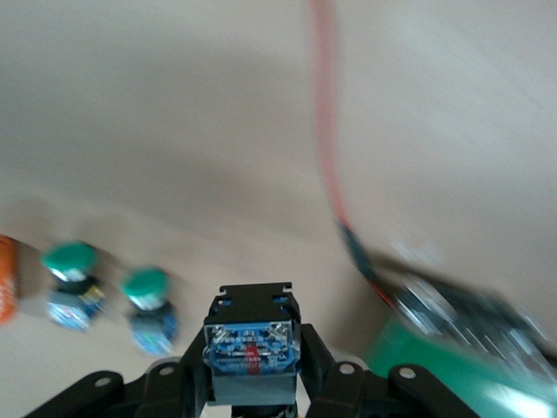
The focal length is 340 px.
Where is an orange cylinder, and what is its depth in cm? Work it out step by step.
Position in the image: (9, 300)
Edge pixels: (8, 238), (8, 320)
Span in pixels = 320 − 238 = 82 px
Physical span ≈ 8.2 cm
Depth = focal length × physical span / span in pixels = 340 × 8.2 / 82 = 34.0 cm
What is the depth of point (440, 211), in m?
0.269
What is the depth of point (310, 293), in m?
0.311
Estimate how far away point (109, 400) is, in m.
0.102
